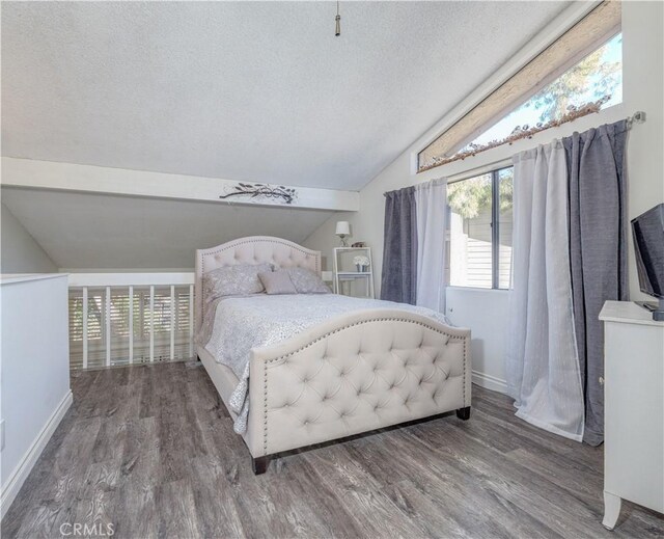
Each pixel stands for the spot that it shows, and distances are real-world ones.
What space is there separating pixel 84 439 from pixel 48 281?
0.95 m

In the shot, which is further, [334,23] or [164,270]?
[164,270]

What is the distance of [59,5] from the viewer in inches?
78.8

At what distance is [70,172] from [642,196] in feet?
14.7

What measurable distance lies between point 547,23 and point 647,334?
2.33 meters

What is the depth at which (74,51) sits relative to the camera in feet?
7.41

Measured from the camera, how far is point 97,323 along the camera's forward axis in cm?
474

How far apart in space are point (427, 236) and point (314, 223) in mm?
2225

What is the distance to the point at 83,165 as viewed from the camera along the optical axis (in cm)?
339

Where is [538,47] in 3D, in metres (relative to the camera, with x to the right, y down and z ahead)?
(1.51, -1.62, 2.59)

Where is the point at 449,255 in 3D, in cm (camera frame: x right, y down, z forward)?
(115, -13, 347)

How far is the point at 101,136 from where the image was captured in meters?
3.05

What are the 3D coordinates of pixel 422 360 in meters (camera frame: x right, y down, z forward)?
(0.56, 0.56, 2.18)

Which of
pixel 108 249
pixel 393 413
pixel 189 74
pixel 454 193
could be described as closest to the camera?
pixel 393 413

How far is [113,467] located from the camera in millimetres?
1758

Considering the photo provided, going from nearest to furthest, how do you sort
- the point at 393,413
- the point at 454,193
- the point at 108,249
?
1. the point at 393,413
2. the point at 454,193
3. the point at 108,249

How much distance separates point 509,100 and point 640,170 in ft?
4.10

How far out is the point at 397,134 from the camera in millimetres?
3594

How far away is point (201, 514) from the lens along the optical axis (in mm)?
1437

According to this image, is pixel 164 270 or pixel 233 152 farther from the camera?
pixel 164 270

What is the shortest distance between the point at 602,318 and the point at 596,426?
1091mm

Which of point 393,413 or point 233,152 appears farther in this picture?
point 233,152

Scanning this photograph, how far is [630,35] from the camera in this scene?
2096 mm
